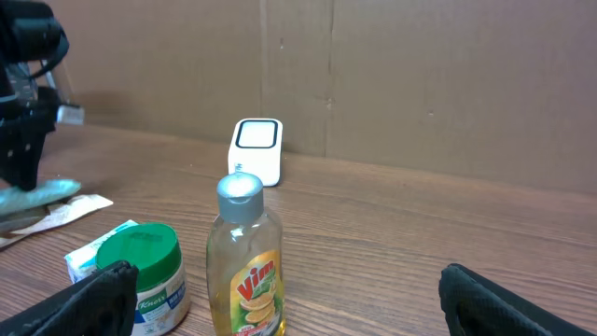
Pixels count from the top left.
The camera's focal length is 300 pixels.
**Would the gripper have to move left or right to meet the bottle at [245, 284]?**
left

**In the eye-in-hand camera, how far vertically is the bottle at [245, 284] from the gripper's approach line, in centimeters? Round it.**
9 down

**In the direction the gripper is pointing, how far off is the bottle at [245, 284], in centimeters? Round it. Just the number.**
9

